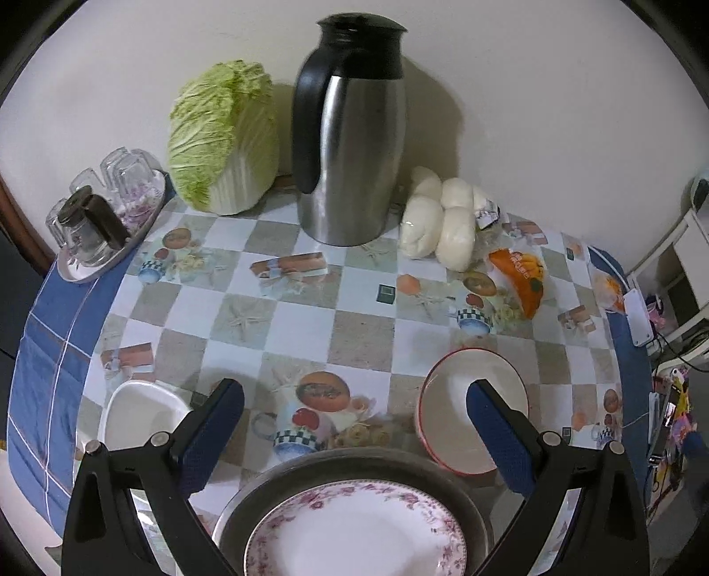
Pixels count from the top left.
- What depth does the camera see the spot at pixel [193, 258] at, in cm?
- 31.7 cm.
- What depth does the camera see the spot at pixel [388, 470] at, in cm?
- 18.2 cm.
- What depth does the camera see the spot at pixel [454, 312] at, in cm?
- 31.6 cm.
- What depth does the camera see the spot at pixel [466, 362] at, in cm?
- 23.4 cm.
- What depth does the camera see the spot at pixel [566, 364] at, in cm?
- 29.3 cm.
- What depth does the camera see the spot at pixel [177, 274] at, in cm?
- 30.3 cm.
